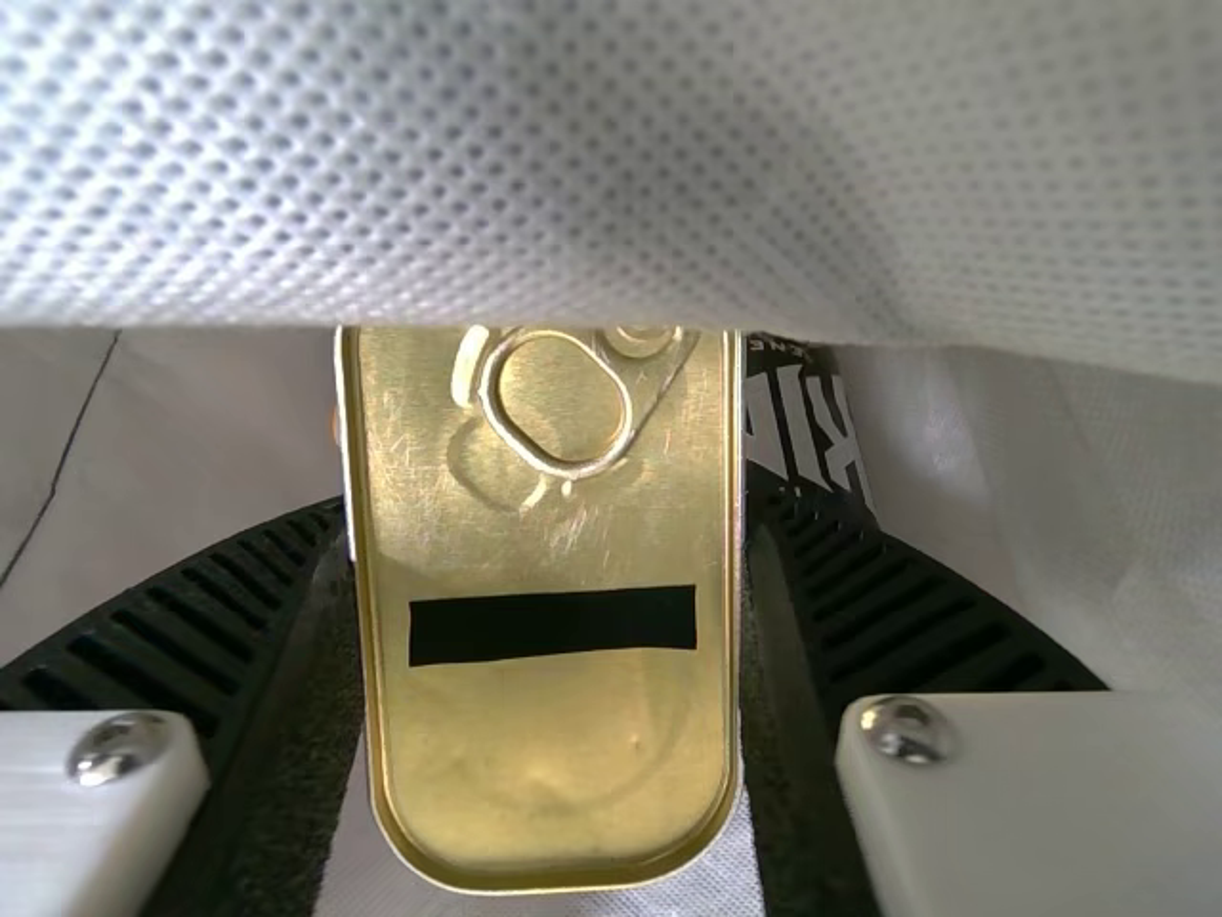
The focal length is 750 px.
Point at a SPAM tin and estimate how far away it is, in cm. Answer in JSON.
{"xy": [554, 744], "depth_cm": 10.5}
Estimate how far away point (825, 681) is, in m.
0.076
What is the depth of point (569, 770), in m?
0.106
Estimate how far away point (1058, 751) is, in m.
0.060
